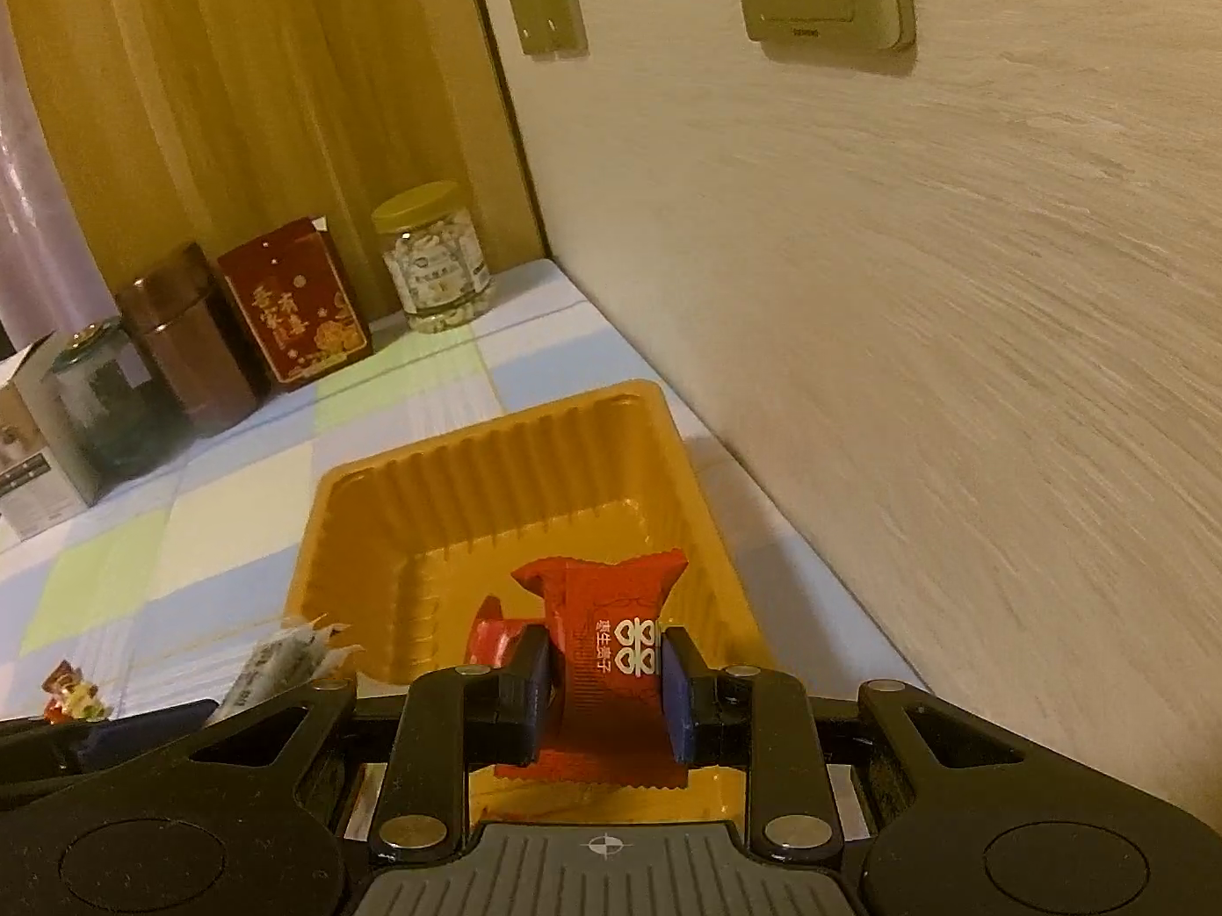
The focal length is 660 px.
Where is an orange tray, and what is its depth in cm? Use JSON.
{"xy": [413, 533], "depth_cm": 40.5}
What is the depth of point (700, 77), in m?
0.258
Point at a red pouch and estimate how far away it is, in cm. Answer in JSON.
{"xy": [598, 608], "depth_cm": 14.1}
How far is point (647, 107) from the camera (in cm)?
32.9
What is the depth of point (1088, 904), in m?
0.038
